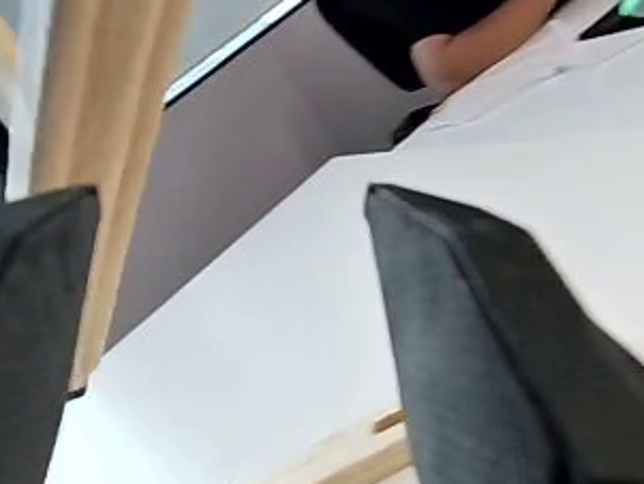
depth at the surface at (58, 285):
0.082 metres.
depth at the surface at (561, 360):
0.067 metres.
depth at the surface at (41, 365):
0.077 metres.
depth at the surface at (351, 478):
0.420 metres.
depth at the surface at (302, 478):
0.431 metres.
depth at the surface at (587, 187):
0.568 metres.
